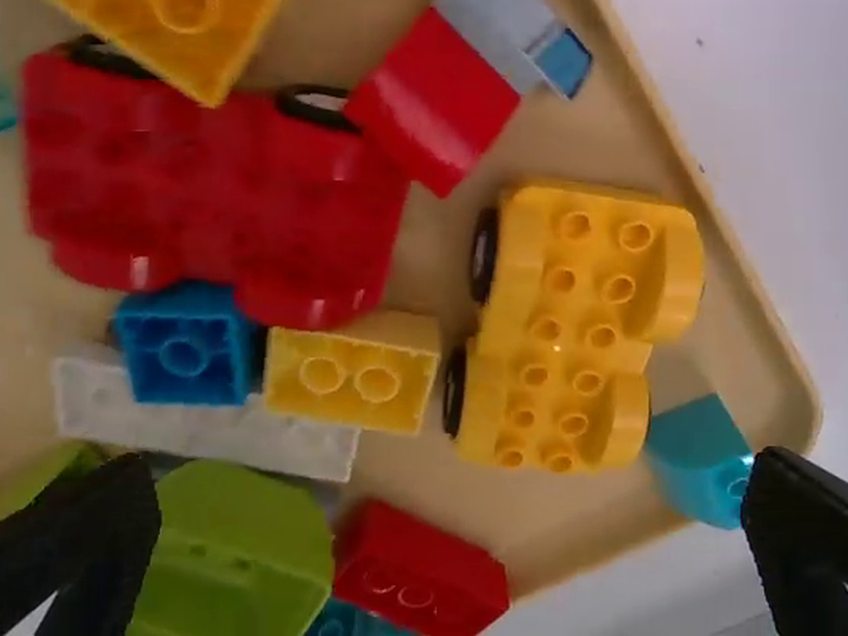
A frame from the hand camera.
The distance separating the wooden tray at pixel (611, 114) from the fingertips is 12 centimetres.
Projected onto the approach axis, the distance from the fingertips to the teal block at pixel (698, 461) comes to 8 centimetres.
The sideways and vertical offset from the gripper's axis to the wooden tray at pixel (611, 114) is 5 centimetres right and 3 centimetres up.
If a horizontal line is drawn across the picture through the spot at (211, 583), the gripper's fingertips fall above it.
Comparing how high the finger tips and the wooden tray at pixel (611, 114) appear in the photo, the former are lower.
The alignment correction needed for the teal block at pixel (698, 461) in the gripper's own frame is 8 centimetres right and 8 centimetres down.
